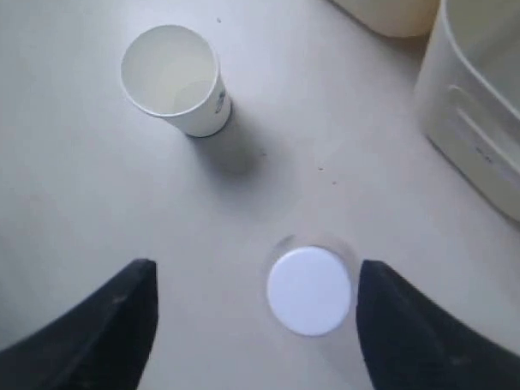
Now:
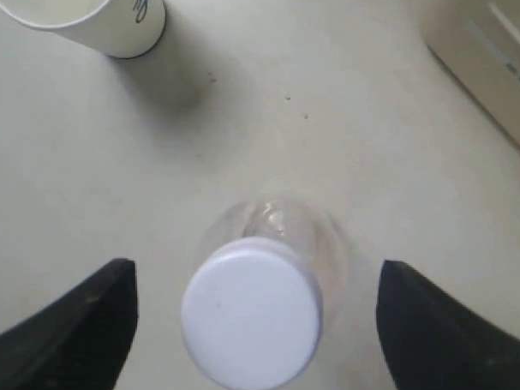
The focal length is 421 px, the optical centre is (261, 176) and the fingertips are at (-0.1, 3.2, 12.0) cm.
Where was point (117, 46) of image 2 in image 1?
[197, 129]
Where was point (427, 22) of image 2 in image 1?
[422, 118]
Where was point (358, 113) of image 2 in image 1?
[373, 181]
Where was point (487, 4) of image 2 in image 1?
[455, 108]
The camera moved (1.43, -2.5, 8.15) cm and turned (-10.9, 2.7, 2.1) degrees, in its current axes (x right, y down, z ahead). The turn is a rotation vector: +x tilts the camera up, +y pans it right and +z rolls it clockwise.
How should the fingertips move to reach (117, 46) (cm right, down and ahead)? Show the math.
Same point in image 1: (197, 129)
Lens distortion: small
Corrected for the turn = (197, 129) rotated by (10.9, -2.7, -2.1) degrees = (170, 47)
Parallax in x = 170 − 117 = 53 px
Pixels from centre = 170 − 261 = -91 px
Depth = (focal length × move right − pixels from centre × move ahead) / parallax = (421 × 1.43 − (-91) × 8.15) / 53 = (602.03 − (-741.65)) / 53 = 1343.68 / 53 = 25.4 cm
Right of the camera = (x − centre x) × depth / focal length = (117 − 261) × 25.4 / 421 = -8.7 cm
Down from the camera = (y − centre y) × depth / focal length = (46 − 176) × 25.4 / 421 = -7.8 cm
From the fingertips = (right, down, depth) − fingertips = (-8.7, -7.8, 25.4) − (-0.1, 3.2, 12.0) = (-8.6, -11.0, 13.4) cm
Between the fingers? no
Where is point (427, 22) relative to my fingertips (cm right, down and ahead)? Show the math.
Same point in image 1: (422, 118)
Lens distortion: small
Corrected for the turn = (422, 118) rotated by (10.9, -2.7, -2.1) degrees = (403, 29)
Parallax in x = 403 − 427 = -24 px
Pixels from centre = 403 − 261 = 142 px
Depth = (focal length × move right − pixels from centre × move ahead) / parallax = (421 × 1.43 − 142 × 8.15) / (-24) = (602.03 − 1157.3) / (-24) = -555.27 / (-24) = 23.1 cm
Right of the camera ≈ 9.0 cm
Down from the camera ≈ -8.4 cm
From the fingertips = (right, down, depth) − fingertips = (9.0, -8.4, 23.1) − (-0.1, 3.2, 12.0) = (9.1, -11.6, 11.1) cm
Between the fingers? no
